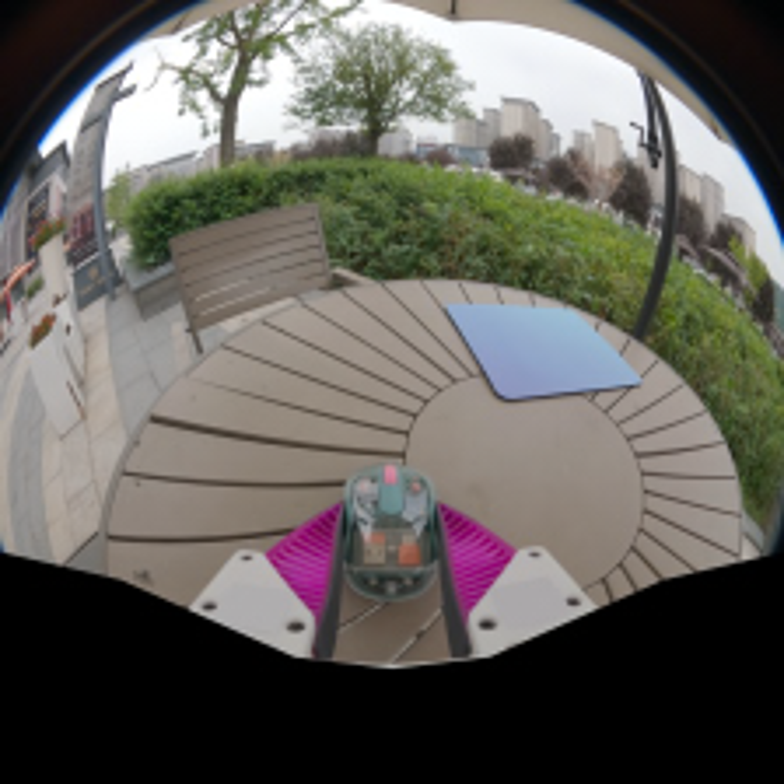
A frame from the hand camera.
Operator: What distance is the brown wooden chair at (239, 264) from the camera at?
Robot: 752 mm.
